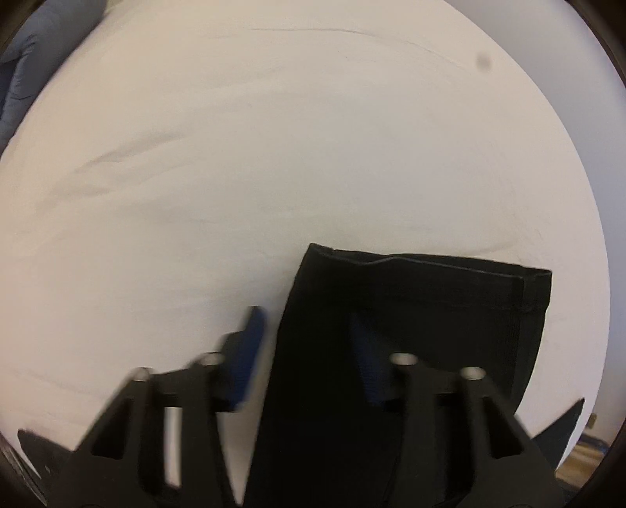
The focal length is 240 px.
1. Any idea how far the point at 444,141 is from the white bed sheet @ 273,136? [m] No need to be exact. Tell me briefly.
They're about 0.13 m apart.
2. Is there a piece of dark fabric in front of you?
Yes, a piece of dark fabric is lying in front of you.
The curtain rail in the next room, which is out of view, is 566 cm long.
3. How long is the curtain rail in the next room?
566 cm
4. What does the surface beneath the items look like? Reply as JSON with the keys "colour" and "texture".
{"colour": "white", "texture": "lightly wrinkled cloth"}
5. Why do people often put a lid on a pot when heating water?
A lid keeps the heat in, so the water boils sooner.
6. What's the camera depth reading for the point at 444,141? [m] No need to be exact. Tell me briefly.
The camera is 0.16 m from the point at 444,141.
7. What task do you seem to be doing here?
You seem to be handling or folding a piece of cloth, perhaps a garment.
